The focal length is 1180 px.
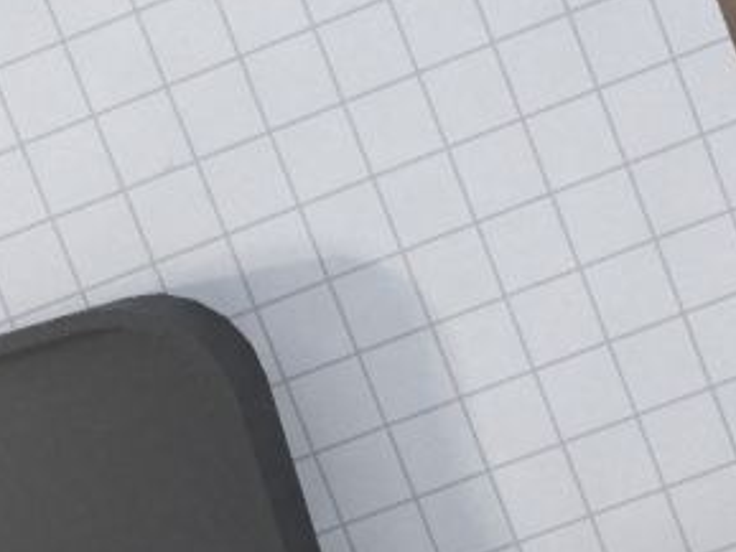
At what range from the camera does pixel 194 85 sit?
25.2cm

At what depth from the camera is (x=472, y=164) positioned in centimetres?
24.7

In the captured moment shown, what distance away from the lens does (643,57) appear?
9.47 inches

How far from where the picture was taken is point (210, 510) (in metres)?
0.257

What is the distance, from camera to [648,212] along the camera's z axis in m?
0.243
